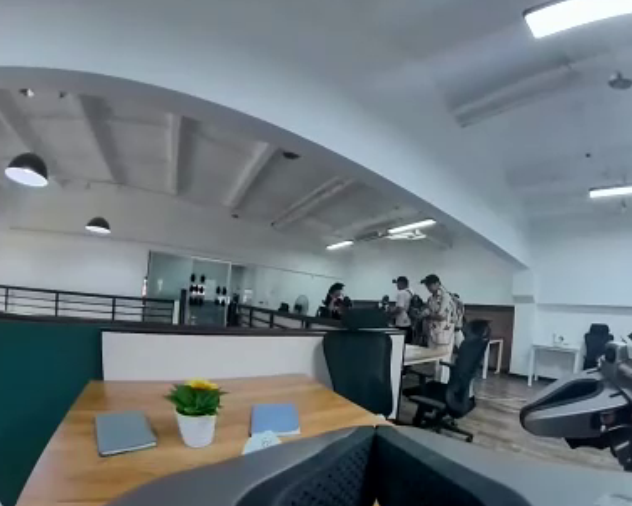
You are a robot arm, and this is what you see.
Let me check the distance from the spot at <384, 267> to the spot at <314, 345>. Measure in feet. Just the number. Answer: 15.8
Could you estimate how far the spot at <547, 139> is from the camera (feet)? Just the number. Answer: 7.4
Please estimate how far the spot at <547, 139> lies from the spot at <168, 289>. Measure in feet. Just the number. Answer: 23.2
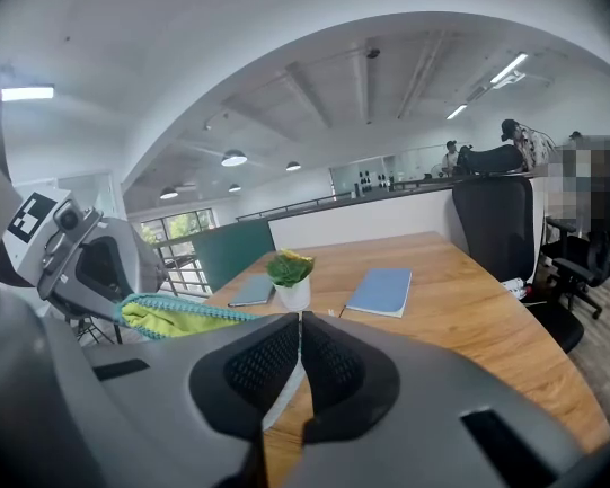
Let me check the distance from the spot at <286, 255> to the spot at <394, 287>. Measure in feet. Just the number. Answer: 1.0
Could you estimate how far the spot at <346, 95> is from the camera (feet)? Just the number. Answer: 10.8
Please estimate how far the spot at <346, 95> lies from the spot at <271, 192>. Measure in feet. Just the number. Answer: 12.6
